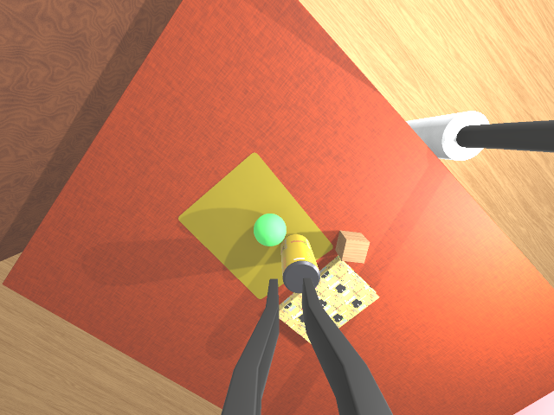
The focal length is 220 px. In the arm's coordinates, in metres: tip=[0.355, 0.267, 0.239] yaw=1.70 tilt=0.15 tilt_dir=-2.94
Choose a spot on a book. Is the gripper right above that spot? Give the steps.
Book: pixel (333, 296)
Where the gripper would land: (278, 186)
Gap right in the image ≈ 0.125 m
Gap up in the image ≈ -0.259 m
Image right, in the arm's axes = (cos(yaw), sin(yaw)) = (cos(1.70), sin(1.70)) = (-0.129, 0.992)
Image up, in the arm's axes = (-sin(yaw), cos(yaw)) = (-0.992, -0.129)
Move = gap right × image right + gap up × image up = 0.125 × (-0.129, 0.992) + (-0.259) × (-0.992, -0.129) = (0.241, 0.157) m
Goal = tip + move = (0.355, 0.267) + (0.241, 0.157) = (0.596, 0.424) m
Length of the move = √(0.241² + 0.157²) = 0.288 m
Lined up (within 0.02 m)? 0.288 ≥ 0.02, so no
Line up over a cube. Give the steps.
Cube: pixel (351, 246)
Where the gripper would land: (278, 186)
Gap right in the image ≈ 0.146 m
Gap up in the image ≈ -0.118 m
Image right, in the arm's axes = (cos(yaw), sin(yaw)) = (cos(1.70), sin(1.70)) = (-0.129, 0.992)
Image up, in the arm's axes = (-sin(yaw), cos(yaw)) = (-0.992, -0.129)
Move = gap right × image right + gap up × image up = 0.146 × (-0.129, 0.992) + (-0.118) × (-0.992, -0.129) = (0.098, 0.160) m
Goal = tip + move = (0.355, 0.267) + (0.098, 0.160) = (0.453, 0.427) m
Length of the move = √(0.098² + 0.160²) = 0.188 m
Lined up before moving (within 0.02 m)? 0.188 ≥ 0.02, so no
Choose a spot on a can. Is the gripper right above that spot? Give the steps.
Can: pixel (298, 263)
Where the gripper would land: (278, 186)
Gap right in the image ≈ 0.029 m
Gap up in the image ≈ -0.109 m
Image right, in the arm's axes = (cos(yaw), sin(yaw)) = (cos(1.70), sin(1.70)) = (-0.129, 0.992)
Image up, in the arm's axes = (-sin(yaw), cos(yaw)) = (-0.992, -0.129)
Move = gap right × image right + gap up × image up = 0.029 × (-0.129, 0.992) + (-0.109) × (-0.992, -0.129) = (0.104, 0.043) m
Goal = tip + move = (0.355, 0.267) + (0.104, 0.043) = (0.459, 0.310) m
Length of the move = √(0.104² + 0.043²) = 0.113 m
Lined up (within 0.02 m)? 0.113 ≥ 0.02, so no
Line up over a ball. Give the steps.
Ball: pixel (269, 230)
Where the gripper would land: (278, 186)
Gap right in the image ≈ -0.019 m
Gap up in the image ≈ -0.071 m
Image right, in the arm's axes = (cos(yaw), sin(yaw)) = (cos(1.70), sin(1.70)) = (-0.129, 0.992)
Image up, in the arm's axes = (-sin(yaw), cos(yaw)) = (-0.992, -0.129)
Move = gap right × image right + gap up × image up = -0.019 × (-0.129, 0.992) + (-0.071) × (-0.992, -0.129) = (0.073, -0.010) m
Goal = tip + move = (0.355, 0.267) + (0.073, -0.010) = (0.428, 0.257) m
Length of the move = √(0.073² + (-0.010)²) = 0.074 m
Lined up before moving (within 0.02 m)? 0.074 ≥ 0.02, so no
